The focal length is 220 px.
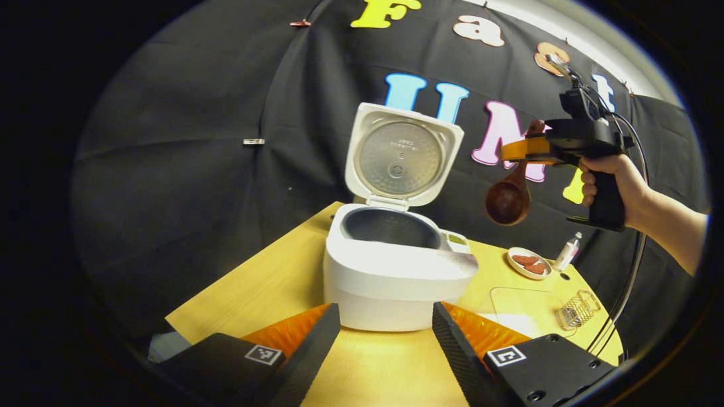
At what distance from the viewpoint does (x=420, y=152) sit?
0.455m

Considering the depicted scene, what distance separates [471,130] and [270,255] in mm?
831

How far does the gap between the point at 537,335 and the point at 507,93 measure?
0.937 metres

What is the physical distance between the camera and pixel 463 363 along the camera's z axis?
6.6 cm

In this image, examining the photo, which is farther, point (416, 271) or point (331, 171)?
point (331, 171)

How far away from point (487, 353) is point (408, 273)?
0.627ft

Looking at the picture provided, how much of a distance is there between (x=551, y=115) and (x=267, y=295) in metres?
1.189

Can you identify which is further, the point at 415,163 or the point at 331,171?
the point at 331,171

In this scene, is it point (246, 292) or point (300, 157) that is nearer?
point (246, 292)

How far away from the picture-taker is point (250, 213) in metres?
0.905

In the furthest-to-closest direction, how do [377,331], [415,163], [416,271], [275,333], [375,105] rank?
1. [415,163]
2. [375,105]
3. [377,331]
4. [416,271]
5. [275,333]

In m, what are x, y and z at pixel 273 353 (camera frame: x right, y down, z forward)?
(-0.043, 0.076, 0.067)

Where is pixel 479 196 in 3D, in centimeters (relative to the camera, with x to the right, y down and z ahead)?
(47.3, -3.6, 77.3)

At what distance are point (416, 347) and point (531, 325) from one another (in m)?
0.294

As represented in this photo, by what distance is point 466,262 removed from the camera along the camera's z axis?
0.276 meters

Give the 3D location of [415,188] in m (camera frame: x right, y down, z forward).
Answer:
(0.129, -0.042, 0.504)

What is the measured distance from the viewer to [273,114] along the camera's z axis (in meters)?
0.806

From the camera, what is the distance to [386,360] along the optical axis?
25.8 centimetres

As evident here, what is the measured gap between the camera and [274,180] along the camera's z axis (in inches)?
35.92

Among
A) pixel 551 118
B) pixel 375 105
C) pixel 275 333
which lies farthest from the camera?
pixel 551 118

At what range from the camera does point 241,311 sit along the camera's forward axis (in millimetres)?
297

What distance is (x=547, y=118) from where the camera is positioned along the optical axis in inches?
22.42

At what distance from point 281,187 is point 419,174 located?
0.678 meters
